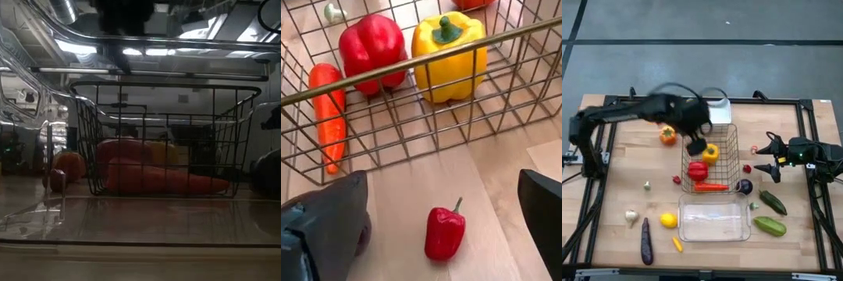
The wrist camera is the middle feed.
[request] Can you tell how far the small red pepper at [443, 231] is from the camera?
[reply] 18.3 cm
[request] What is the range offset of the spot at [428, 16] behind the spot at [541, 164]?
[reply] 19.4 cm
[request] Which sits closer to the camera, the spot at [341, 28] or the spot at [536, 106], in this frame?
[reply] the spot at [536, 106]
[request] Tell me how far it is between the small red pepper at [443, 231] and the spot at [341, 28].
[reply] 39.0 cm
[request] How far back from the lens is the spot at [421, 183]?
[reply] 23.8 cm
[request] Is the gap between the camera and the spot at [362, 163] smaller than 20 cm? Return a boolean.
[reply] false
